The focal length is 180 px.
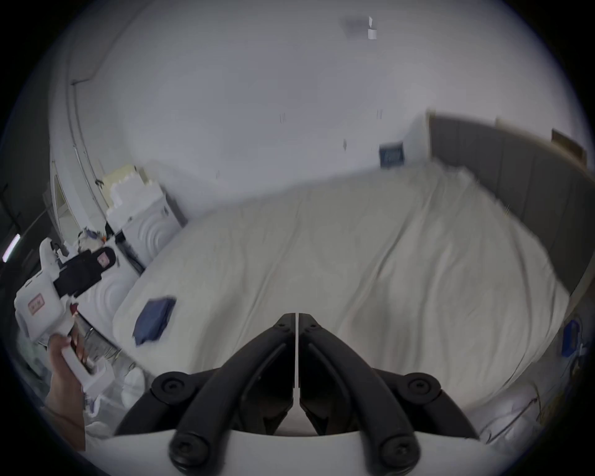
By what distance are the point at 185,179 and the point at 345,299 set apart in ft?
5.210

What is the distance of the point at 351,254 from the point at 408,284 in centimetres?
18.7

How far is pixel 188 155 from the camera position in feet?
3.840

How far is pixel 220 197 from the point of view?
1382 mm

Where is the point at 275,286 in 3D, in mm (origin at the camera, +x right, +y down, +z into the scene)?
(-64, 139, 496)

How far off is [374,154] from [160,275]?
4.956ft

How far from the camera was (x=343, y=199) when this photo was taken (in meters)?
0.779

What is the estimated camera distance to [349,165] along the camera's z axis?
1097 millimetres

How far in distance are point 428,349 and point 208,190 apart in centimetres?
163.9

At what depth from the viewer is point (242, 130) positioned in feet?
3.398

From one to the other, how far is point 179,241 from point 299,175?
3.221 feet

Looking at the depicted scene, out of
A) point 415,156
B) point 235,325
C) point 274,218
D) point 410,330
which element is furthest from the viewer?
point 415,156

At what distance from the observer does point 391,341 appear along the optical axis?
10.88 inches

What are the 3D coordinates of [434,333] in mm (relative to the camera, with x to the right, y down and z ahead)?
(273, 192, 248)

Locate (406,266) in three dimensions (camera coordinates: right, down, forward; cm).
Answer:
(28.0, 7.1, 39.3)

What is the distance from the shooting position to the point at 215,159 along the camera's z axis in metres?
1.182

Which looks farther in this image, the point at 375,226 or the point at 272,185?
the point at 272,185

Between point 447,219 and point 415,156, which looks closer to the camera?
point 447,219

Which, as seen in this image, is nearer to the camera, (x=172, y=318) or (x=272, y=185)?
(x=172, y=318)

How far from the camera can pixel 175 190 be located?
54.82 inches

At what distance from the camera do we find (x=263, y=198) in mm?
1169

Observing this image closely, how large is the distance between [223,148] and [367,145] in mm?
1021

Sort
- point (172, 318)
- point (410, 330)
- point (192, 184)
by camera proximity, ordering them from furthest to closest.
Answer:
point (192, 184), point (172, 318), point (410, 330)
